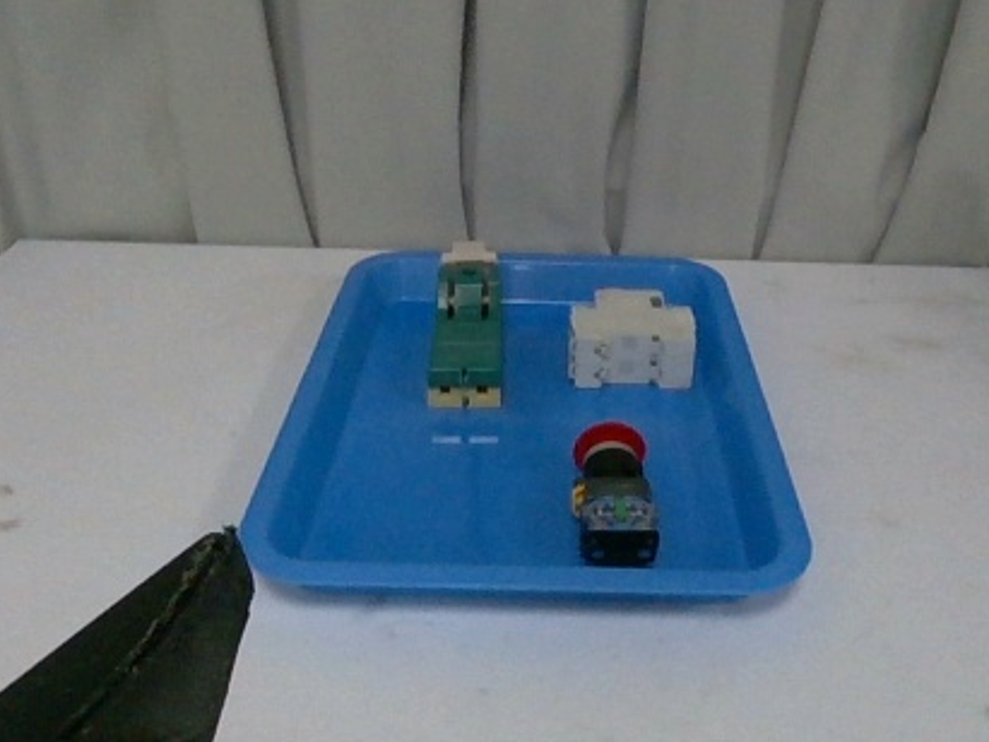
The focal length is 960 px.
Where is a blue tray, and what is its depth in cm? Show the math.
Pixel: (383, 492)
Opposite edges: (287, 421), (773, 430)
Size in the image = sqrt((773 - 287)^2 + (430 - 421)^2) = 486 px
True size ≈ 25.9 cm
Depth = focal length * true size / size in the image = 960 * 25.9 / 486 = 51.2 cm
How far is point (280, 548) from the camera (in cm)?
44.5
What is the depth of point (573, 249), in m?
0.75
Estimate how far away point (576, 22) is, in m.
0.65
